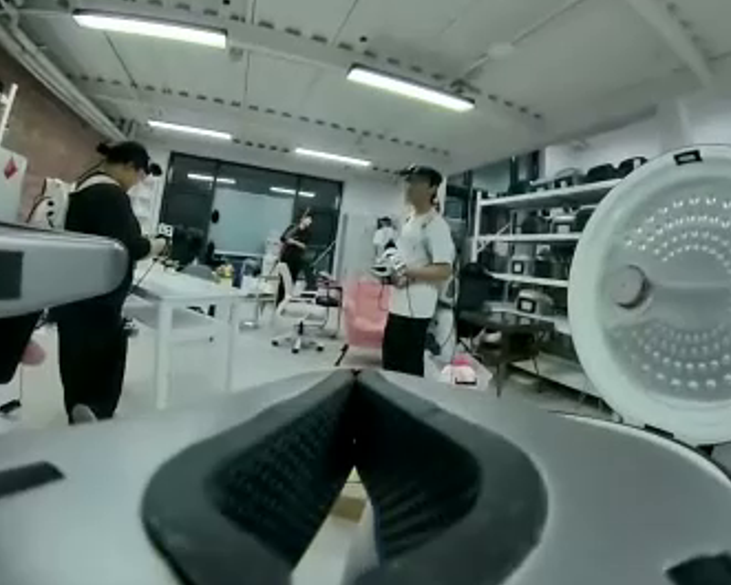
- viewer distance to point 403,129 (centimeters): 411.3
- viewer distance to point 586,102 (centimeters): 267.7
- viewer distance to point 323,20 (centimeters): 200.2
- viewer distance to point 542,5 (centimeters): 153.1
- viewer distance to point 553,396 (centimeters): 265.9
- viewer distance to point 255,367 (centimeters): 290.5
